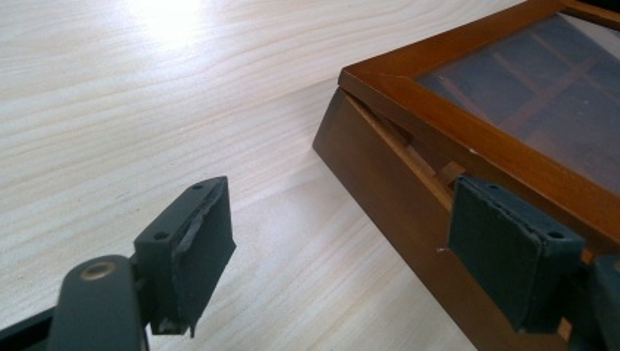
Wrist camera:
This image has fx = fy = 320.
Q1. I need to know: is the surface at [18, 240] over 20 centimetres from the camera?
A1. Nope.

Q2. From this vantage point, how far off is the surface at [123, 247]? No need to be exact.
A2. 14 centimetres.

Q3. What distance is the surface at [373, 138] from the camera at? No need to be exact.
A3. 16 centimetres.

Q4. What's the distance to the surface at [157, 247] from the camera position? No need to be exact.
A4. 6 centimetres.

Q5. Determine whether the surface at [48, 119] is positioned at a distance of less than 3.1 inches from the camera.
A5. Nope.

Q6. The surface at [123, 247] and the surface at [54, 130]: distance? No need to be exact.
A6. 8 centimetres.

